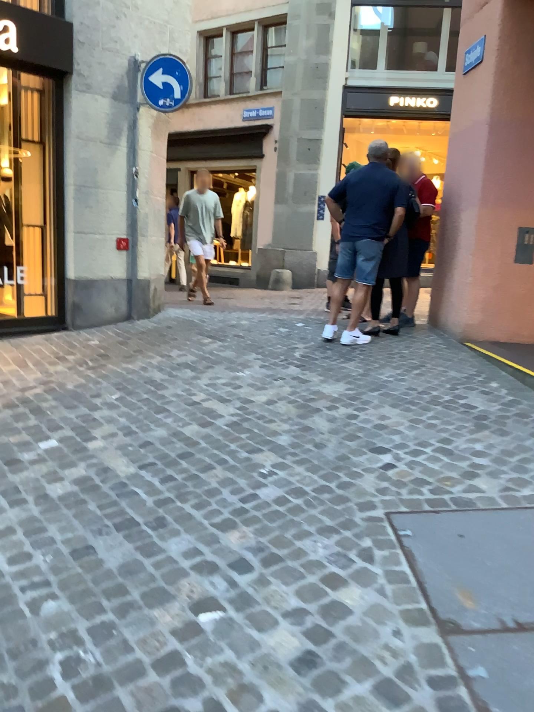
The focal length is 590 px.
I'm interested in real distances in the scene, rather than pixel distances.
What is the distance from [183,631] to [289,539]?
60cm

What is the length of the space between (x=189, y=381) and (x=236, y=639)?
2.77 m

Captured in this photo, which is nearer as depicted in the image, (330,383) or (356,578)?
(356,578)

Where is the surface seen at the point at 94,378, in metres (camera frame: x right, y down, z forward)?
(-1.31, 0.23, 4.55)

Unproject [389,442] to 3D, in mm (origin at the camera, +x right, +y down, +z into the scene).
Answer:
(645, 491, 3104)

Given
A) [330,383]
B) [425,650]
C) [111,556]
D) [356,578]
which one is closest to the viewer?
[425,650]

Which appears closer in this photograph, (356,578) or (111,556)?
(356,578)

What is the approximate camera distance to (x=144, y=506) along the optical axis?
2.53m

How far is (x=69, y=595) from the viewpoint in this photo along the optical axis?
1.95 metres

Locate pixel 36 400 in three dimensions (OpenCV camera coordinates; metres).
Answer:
(-1.58, 0.36, 4.10)

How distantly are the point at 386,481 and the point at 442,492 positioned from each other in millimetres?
248

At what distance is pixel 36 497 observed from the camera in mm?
2666

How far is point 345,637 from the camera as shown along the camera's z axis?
1.71 metres

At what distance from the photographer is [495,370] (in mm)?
4328

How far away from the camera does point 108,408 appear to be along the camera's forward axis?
152 inches

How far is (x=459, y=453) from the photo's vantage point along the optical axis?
2.94 metres

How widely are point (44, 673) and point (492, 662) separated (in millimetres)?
1207

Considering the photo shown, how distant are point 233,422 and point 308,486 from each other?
936mm

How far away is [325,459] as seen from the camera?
2.94m

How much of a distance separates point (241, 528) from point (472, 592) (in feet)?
2.87

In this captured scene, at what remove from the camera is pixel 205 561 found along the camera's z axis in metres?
2.11

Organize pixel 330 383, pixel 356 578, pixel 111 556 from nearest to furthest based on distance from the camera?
pixel 356 578 < pixel 111 556 < pixel 330 383
